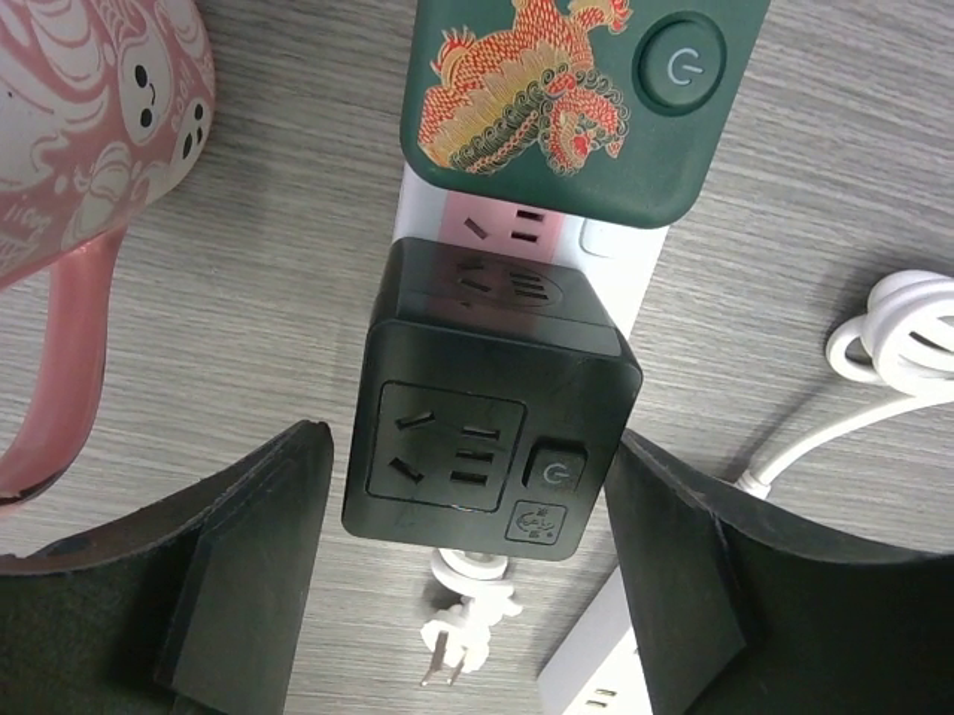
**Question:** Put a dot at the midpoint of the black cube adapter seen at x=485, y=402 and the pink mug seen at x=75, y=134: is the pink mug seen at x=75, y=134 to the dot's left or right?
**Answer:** left

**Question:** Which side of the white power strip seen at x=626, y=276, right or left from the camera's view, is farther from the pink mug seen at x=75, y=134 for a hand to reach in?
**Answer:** right

